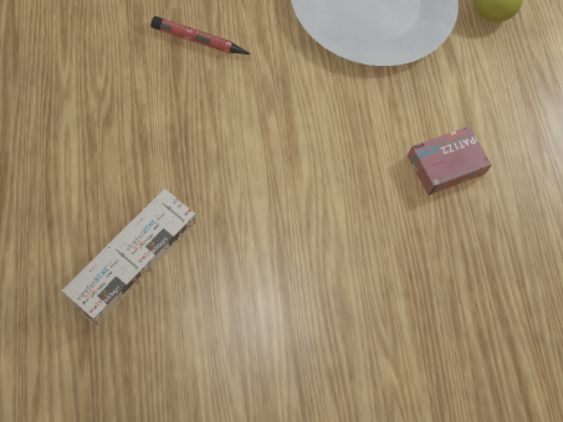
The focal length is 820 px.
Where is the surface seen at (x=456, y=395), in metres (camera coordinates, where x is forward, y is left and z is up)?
(0.973, -0.205, -0.216)

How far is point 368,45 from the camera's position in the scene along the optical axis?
1.144m

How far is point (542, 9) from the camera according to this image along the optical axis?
3.956 feet

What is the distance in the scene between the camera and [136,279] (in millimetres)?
972

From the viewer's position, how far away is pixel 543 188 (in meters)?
1.090

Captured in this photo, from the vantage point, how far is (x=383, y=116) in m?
1.111

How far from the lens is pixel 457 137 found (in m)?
1.074

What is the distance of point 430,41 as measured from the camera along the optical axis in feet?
3.761

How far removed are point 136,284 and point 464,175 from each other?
1.430 ft

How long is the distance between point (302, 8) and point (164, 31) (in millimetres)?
197

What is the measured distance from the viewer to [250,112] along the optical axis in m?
1.094

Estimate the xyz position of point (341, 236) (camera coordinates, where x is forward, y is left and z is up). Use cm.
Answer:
(103.7, -7.5, -3.2)

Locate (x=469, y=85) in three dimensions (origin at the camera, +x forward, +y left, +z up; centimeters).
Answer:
(114.3, -26.2, 17.6)

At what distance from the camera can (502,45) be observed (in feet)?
3.852

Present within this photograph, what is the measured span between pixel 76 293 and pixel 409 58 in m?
0.545
